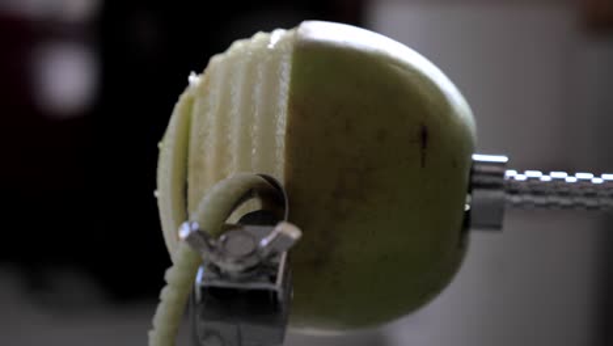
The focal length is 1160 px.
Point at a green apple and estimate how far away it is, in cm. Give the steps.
Position in the image: (334, 163)
Edges: (214, 58), (455, 270)
Span in pixels = √((455 - 214)² + (270 - 58)²) = 321 px
Physical span ≈ 7.8 cm
Distance from the camera = focal length × physical span / span in pixels = 1160 × 7.8 / 321 = 28.2 cm
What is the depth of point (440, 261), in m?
0.288
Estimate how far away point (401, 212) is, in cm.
28.0
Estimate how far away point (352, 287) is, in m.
0.286
